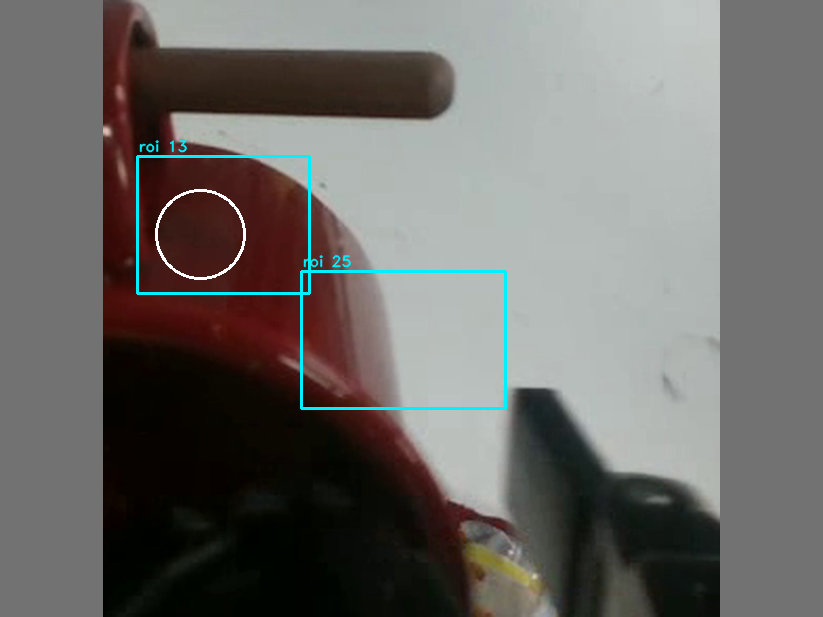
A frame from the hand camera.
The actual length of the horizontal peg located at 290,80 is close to 1.7 inches.
